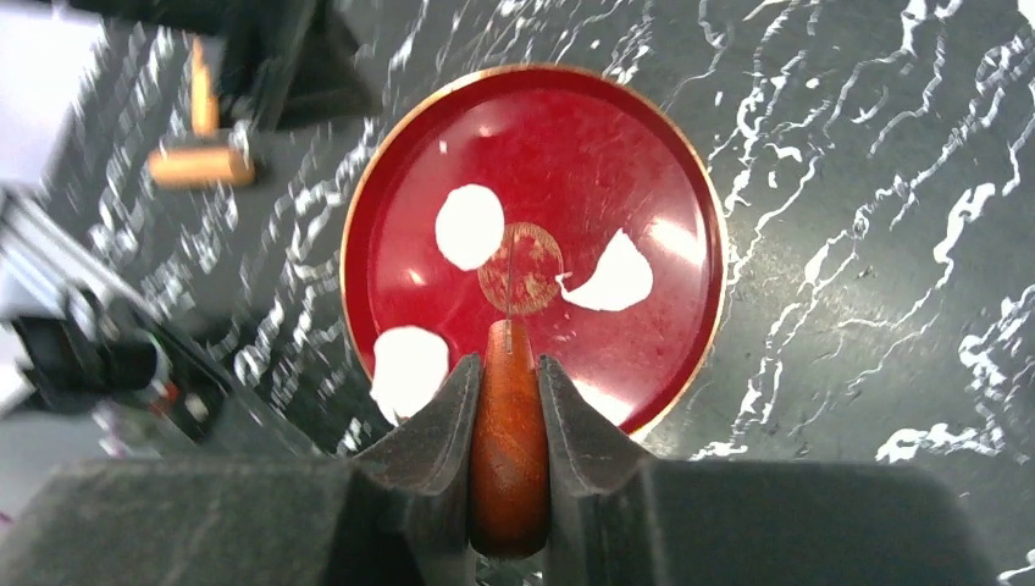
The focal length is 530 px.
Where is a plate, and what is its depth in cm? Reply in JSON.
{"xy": [533, 131], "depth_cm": 41.3}
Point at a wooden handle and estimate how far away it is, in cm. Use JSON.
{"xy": [508, 487], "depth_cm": 9.3}
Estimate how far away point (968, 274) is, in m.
0.321
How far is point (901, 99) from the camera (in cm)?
33.4
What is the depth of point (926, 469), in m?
0.326
